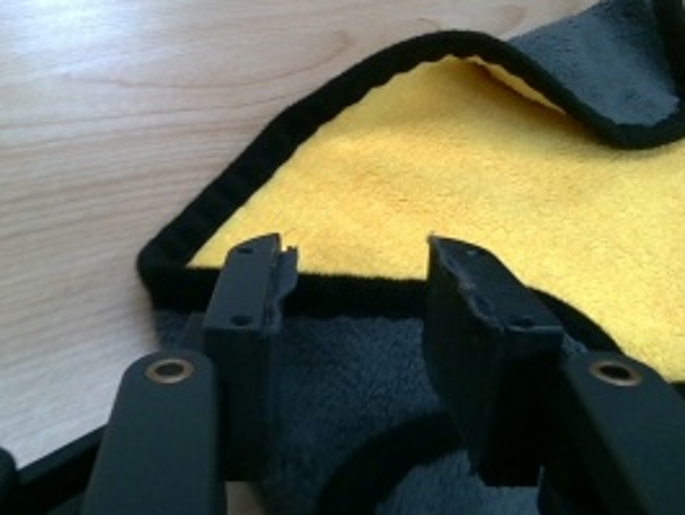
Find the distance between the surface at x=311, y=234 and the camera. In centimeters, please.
15.2 cm
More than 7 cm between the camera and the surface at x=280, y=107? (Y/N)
Y
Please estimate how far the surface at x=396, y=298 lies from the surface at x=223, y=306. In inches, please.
2.5 in
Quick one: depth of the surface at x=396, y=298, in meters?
0.137 m
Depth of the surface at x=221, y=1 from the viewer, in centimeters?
19.8 cm
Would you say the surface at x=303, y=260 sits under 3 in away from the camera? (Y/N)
N
